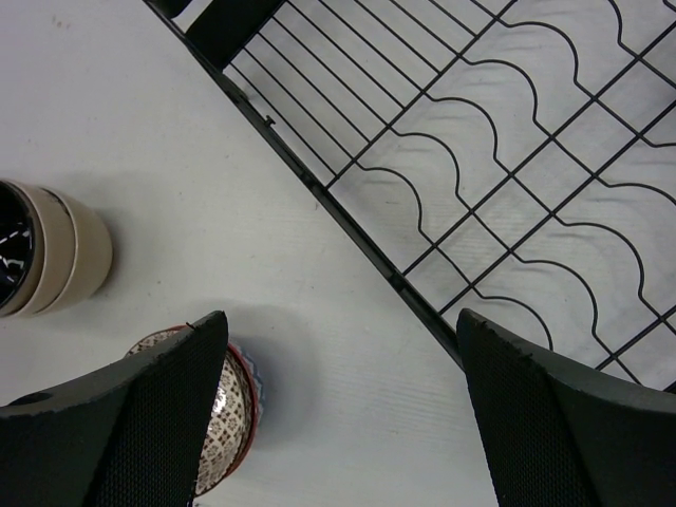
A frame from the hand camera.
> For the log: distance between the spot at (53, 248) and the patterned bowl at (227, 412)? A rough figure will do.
19 cm
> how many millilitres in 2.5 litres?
2.5 litres is 2500 millilitres.
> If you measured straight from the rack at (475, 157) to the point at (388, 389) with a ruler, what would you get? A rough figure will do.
18 cm
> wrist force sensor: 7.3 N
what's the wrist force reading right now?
The wrist force sensor reads 7.3 N.
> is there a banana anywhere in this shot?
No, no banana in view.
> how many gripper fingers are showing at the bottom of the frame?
Two gripper fingers are showing.
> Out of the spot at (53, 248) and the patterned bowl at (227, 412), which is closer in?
the patterned bowl
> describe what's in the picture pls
Looking down past two dark gripper fingers at a pale surface with a black wire rack, a patterned bowl and some beige stacked cups or bowls with a dark interior.
